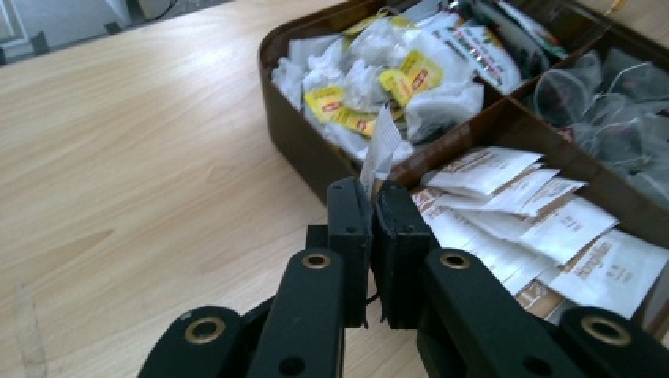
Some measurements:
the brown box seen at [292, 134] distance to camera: 20.9cm.
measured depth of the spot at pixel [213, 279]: 19.8cm.
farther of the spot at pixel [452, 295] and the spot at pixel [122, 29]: The spot at pixel [122, 29].
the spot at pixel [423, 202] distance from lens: 20.8cm.
